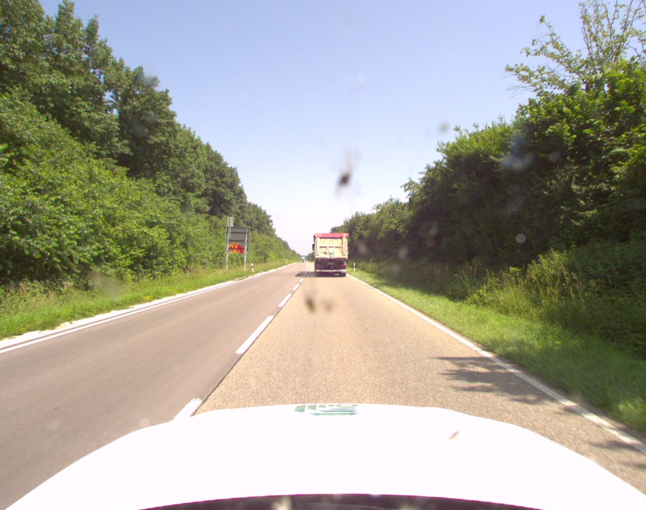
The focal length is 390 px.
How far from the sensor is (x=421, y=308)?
448 inches

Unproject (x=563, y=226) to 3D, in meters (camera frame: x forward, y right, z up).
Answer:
(12.27, 7.48, 0.87)

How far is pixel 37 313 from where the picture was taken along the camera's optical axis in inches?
364

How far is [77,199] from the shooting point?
16385 millimetres

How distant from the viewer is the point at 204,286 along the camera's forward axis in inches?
814

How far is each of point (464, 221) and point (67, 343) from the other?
15959 millimetres

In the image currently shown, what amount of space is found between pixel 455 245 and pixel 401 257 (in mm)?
11714

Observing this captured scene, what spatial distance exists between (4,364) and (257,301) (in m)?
8.58

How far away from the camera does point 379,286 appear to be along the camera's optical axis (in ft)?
63.8

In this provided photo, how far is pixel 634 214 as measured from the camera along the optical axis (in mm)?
9648

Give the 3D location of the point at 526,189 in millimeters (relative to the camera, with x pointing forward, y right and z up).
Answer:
(14773, 7604, 2424)

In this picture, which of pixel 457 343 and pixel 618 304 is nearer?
pixel 457 343

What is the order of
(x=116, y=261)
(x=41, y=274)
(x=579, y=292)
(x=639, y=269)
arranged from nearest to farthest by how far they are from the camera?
(x=639, y=269) → (x=579, y=292) → (x=41, y=274) → (x=116, y=261)

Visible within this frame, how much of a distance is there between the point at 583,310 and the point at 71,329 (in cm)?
1035

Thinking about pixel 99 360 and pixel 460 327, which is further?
pixel 460 327

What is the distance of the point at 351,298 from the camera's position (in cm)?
1478

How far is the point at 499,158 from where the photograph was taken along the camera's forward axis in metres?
15.6

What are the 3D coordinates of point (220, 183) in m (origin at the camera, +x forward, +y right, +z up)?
(63.09, -16.54, 11.31)

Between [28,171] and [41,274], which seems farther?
[28,171]

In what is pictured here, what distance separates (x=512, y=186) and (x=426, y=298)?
20.3 ft

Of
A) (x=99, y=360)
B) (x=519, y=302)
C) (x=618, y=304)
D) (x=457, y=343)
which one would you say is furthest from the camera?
(x=519, y=302)

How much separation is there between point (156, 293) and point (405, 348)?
11.6 metres

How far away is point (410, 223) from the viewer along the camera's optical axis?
102ft
